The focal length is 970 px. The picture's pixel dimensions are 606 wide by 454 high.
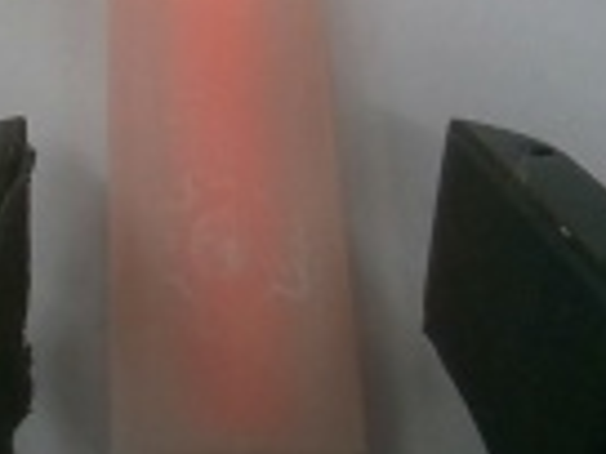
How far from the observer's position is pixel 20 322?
8.8 cm

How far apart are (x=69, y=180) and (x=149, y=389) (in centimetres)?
3.2

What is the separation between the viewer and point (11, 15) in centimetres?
12.5

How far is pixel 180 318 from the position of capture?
0.333 feet

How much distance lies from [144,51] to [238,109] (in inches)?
0.55

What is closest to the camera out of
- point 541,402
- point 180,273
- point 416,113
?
point 541,402

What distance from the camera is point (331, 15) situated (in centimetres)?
13.2

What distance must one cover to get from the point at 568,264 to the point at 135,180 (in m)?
0.049

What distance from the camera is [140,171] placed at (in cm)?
10.7

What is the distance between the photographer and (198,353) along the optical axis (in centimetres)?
10.0

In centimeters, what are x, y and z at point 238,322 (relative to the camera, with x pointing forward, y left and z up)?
(10.0, 0.7, -1.0)

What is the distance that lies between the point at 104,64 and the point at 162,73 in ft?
0.060

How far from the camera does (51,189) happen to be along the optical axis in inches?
4.65

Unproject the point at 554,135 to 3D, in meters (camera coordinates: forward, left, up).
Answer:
(0.131, -0.031, 0.012)

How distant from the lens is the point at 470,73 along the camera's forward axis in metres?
0.132

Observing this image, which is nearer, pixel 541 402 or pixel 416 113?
pixel 541 402

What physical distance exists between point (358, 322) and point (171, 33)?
0.041 m

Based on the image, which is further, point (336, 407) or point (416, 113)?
point (416, 113)

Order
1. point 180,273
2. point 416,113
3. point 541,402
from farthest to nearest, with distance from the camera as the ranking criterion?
point 416,113, point 180,273, point 541,402

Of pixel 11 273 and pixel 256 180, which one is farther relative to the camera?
pixel 256 180

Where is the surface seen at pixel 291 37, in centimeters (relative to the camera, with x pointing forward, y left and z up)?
(11.2, 0.2, 2.2)

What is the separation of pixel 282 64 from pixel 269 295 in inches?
1.07

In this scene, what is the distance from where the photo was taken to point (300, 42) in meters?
0.113
